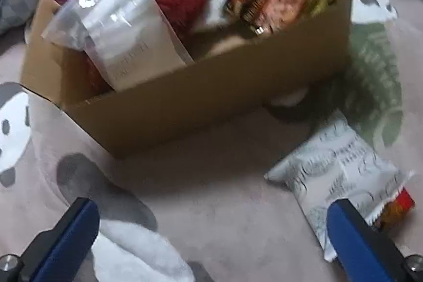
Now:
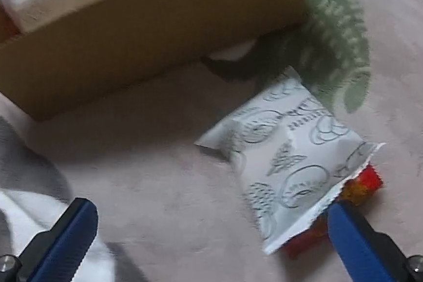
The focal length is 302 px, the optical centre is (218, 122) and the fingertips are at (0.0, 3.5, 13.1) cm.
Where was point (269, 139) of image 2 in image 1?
[327, 172]
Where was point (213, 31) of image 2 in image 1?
[273, 83]
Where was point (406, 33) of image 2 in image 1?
out of view
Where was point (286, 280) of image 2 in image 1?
out of view
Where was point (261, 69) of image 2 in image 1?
[313, 112]
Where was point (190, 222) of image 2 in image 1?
[259, 242]
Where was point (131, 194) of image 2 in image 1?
[208, 220]
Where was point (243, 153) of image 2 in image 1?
[305, 184]
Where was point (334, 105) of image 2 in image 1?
[374, 141]
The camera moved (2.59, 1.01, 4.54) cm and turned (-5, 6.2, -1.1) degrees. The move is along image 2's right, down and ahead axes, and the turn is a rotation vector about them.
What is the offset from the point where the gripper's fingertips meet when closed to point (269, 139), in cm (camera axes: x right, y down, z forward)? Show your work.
In image 1: (327, 172)
Lens distortion: too large to triangulate
Depth by eye ≈ 17.0 cm
Right of the camera = (x - centre x) * depth / focal length = (269 - 218) * 17.0 / 302 = 2.9 cm
Down from the camera = (y - centre y) * depth / focal length = (139 - 122) * 17.0 / 302 = 1.0 cm
Offset = (right, down, depth) - fingertips = (2.9, 1.0, 17.0) - (0.0, 3.5, 13.1) = (2.9, -2.5, 3.9) cm
Between the fingers? no
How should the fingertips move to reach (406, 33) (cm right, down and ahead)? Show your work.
In image 1: out of view, so can't triangulate
Depth by eye ≈ 23.0 cm
Right of the camera ≈ 17.3 cm
Down from the camera ≈ -8.2 cm
Offset = (right, down, depth) - fingertips = (17.3, -8.2, 23.0) - (0.0, 3.5, 13.1) = (17.3, -11.7, 9.9) cm
Between the fingers? no
